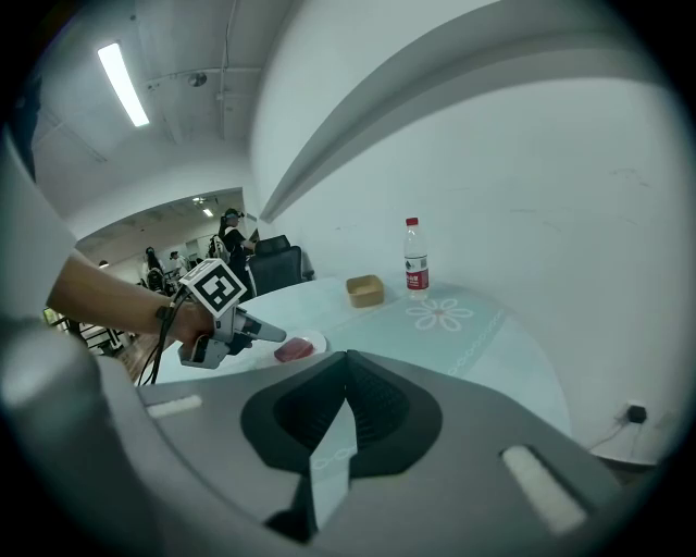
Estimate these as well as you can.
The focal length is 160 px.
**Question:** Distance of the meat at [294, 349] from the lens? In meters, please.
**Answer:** 0.306 m

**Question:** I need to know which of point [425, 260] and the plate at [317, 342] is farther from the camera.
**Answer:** point [425, 260]

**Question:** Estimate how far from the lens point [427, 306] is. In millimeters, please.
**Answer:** 402 mm

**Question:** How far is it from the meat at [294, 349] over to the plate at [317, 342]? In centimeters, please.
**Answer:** 5.2 cm

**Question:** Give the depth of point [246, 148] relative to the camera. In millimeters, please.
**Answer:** 2193 mm

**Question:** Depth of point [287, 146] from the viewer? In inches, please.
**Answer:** 35.9 in

